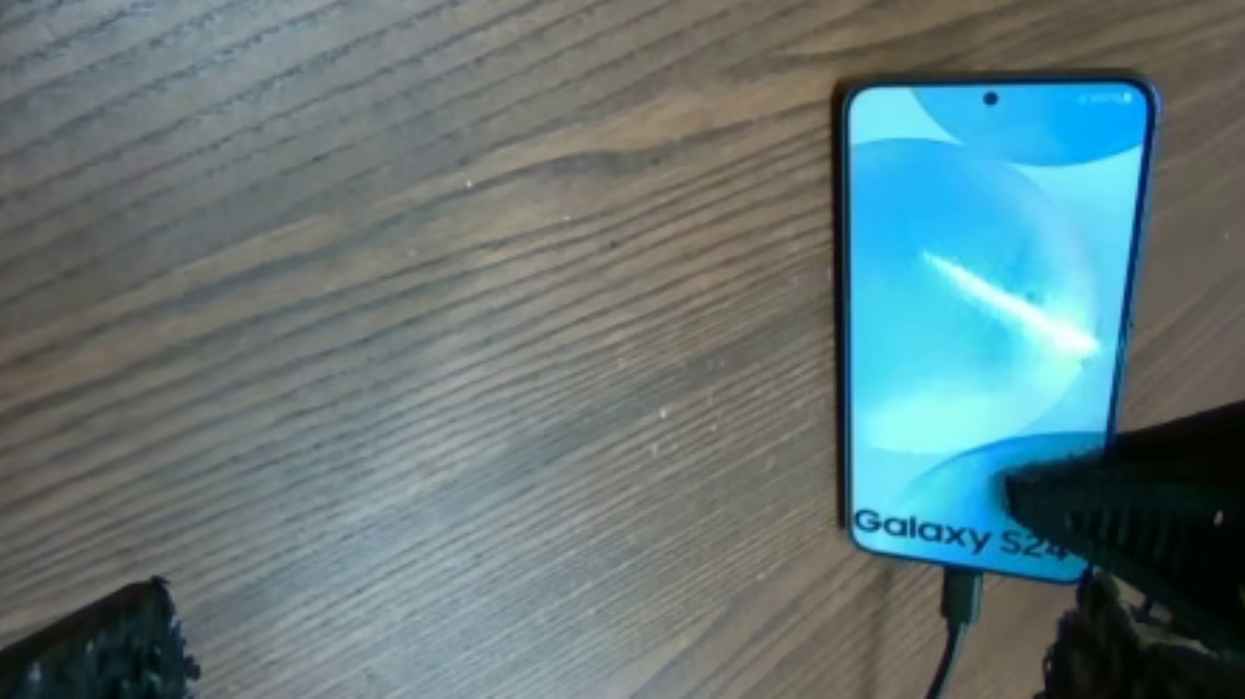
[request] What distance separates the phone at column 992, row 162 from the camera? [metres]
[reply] approx. 0.238m
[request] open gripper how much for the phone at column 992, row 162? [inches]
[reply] approx. 3.0in
